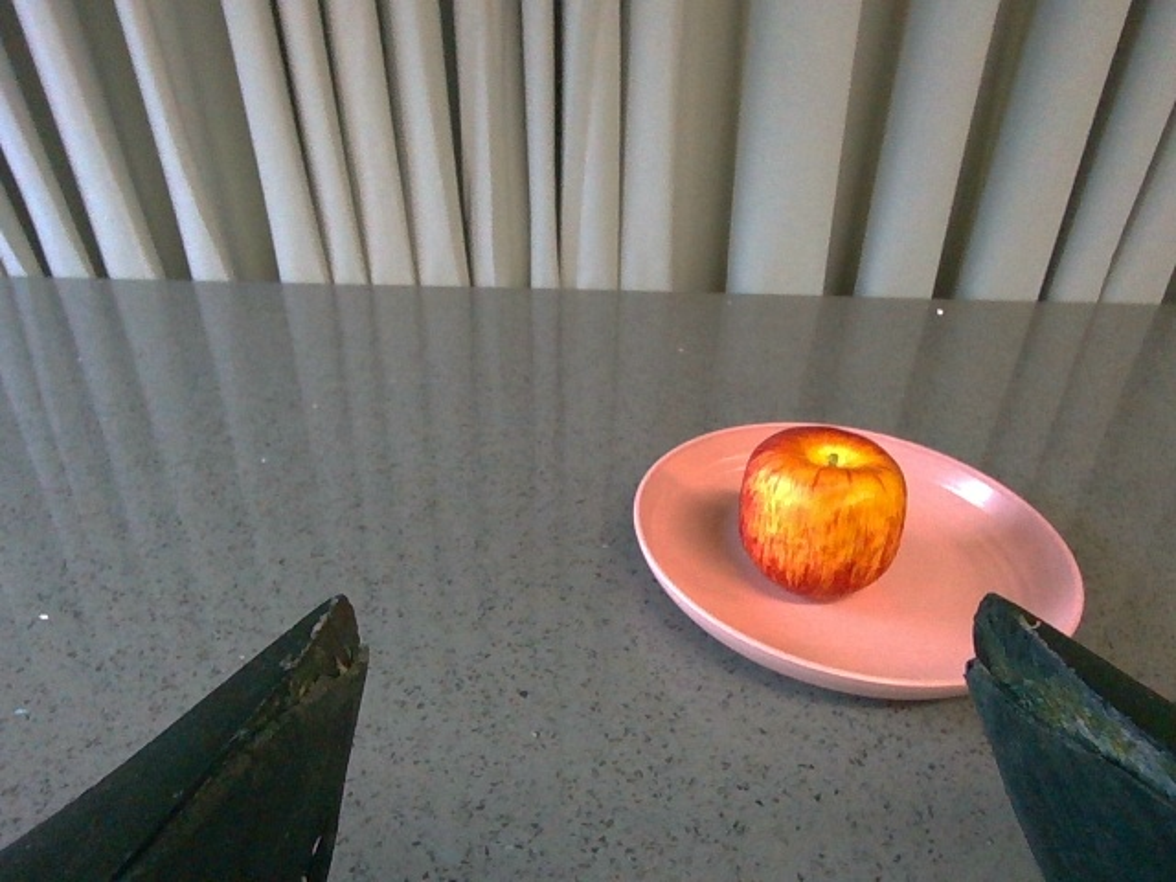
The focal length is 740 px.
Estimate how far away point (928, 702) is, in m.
0.28
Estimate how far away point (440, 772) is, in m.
0.25
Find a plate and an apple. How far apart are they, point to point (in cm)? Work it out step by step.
Plate: pixel (956, 616), depth ≈ 32.0 cm
Apple: pixel (822, 509), depth ≈ 29.1 cm
Offset in the image plane ≈ 8.5 cm
Depth offset = 32.0 − 29.1 = 2.9 cm
Distance = √(offset in the image plane² + depth offset²) = √(8.5² + 2.9²) = 9.0 cm
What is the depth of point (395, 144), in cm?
68.0
